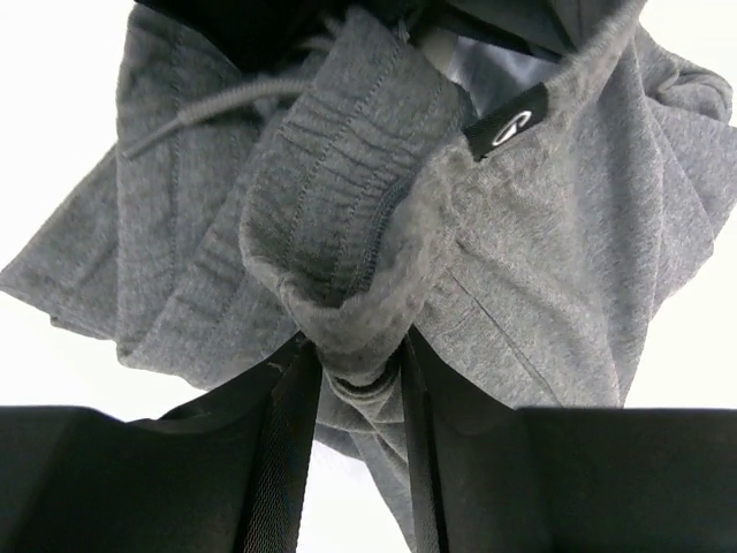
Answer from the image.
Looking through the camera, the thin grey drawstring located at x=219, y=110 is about 14.6 cm away.
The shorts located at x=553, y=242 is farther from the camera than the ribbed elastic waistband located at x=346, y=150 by 3.0 cm.
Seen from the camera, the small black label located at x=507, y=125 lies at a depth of 12.8 cm.
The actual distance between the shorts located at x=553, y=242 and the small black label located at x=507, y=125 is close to 5.7 cm.
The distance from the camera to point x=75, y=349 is 18.1 cm.
